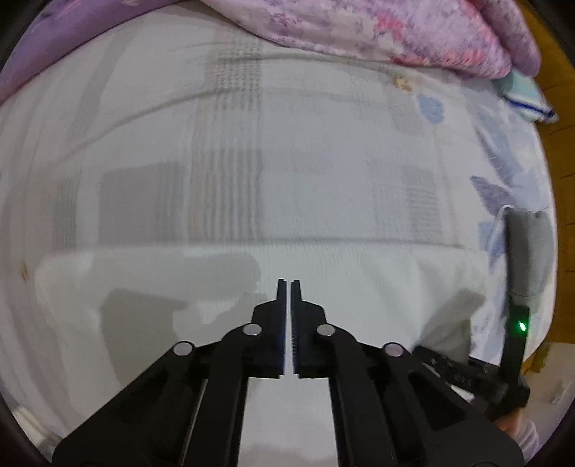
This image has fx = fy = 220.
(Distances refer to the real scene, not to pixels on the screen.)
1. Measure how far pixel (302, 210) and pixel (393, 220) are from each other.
That's roughly 11.7 cm.
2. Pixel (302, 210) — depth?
It's 22.1 cm away.
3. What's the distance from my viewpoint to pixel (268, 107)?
Looks like 22.9 cm.
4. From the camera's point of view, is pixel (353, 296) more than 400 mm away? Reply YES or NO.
NO.
